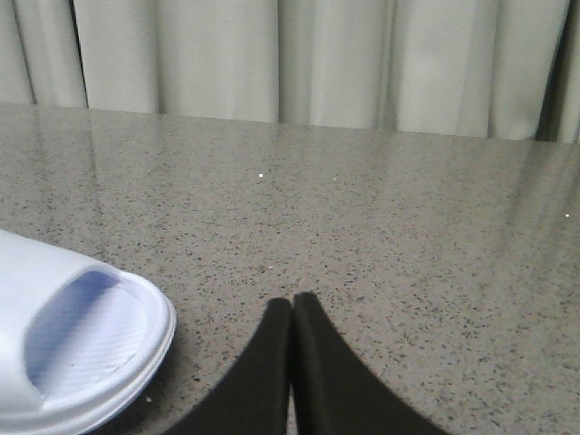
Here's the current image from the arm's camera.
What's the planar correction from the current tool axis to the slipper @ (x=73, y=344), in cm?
9.2 to the left, 4.9 down
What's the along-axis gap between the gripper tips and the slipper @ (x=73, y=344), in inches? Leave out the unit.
2.3
